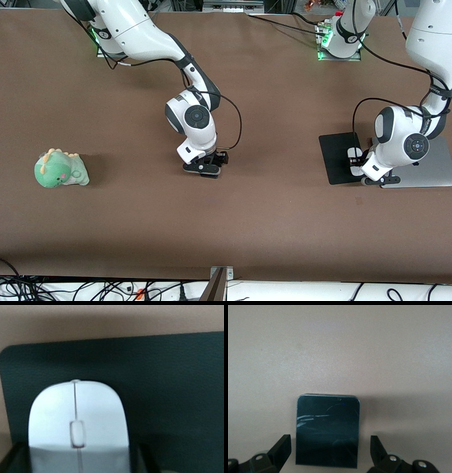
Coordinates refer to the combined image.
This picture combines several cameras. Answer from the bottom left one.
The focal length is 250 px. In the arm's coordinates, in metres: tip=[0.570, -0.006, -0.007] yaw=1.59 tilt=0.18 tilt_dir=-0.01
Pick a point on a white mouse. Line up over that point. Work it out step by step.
White mouse: pixel (79, 414)
Going straight down, the gripper lands at: (81, 454)
Error right in the image ≈ 0.001 m
Error up in the image ≈ 0.034 m
Image right, in the arm's axes = (cos(yaw), sin(yaw)) = (cos(1.59), sin(1.59)) = (-0.019, 1.000)
Image up, in the arm's axes = (-sin(yaw), cos(yaw)) = (-1.000, -0.019)
Move = error right × image right + error up × image up = 0.001 × (-0.019, 1.000) + 0.034 × (-1.000, -0.019) = (-0.034, 0.000) m
New position = tip + move = (0.570, -0.006) + (-0.034, 0.000) = (0.536, -0.006) m
Length of the move = √((-0.034)² + 0.000²) = 0.034 m
Lined up to begin with (within 0.02 m)? 0.034 ≥ 0.02, so no
